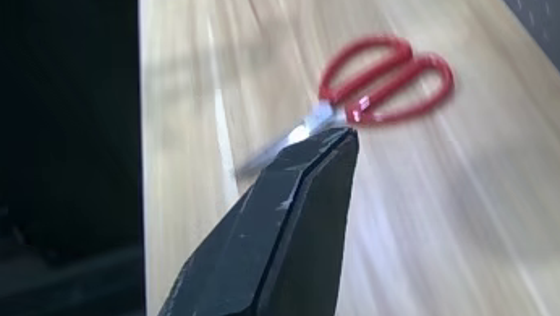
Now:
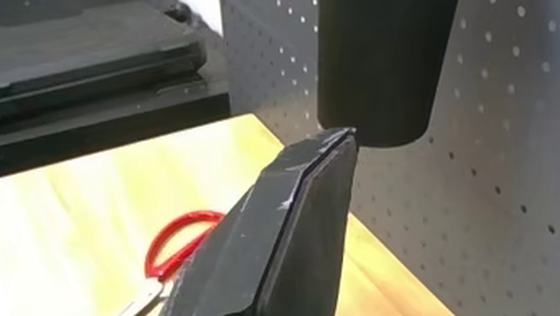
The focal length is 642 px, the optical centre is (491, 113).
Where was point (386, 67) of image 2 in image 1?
out of view
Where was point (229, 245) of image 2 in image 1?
on the gripper
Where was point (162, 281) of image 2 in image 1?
[334, 105]
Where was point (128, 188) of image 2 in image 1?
[316, 1]
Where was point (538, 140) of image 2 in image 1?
out of view
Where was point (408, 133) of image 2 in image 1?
out of view
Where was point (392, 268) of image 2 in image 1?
out of view
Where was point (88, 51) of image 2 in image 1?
out of view
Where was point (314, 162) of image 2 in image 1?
on the gripper
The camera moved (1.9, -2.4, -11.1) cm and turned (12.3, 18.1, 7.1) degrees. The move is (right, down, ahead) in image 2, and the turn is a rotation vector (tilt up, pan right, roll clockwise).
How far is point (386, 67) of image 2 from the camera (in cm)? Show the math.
Match in image 1: out of view, so can't triangulate
Estimated depth ≈ 31.4 cm
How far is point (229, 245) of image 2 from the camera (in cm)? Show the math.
Match in image 1: it moves with the camera, so can't triangulate
Estimated depth ≈ 8.6 cm
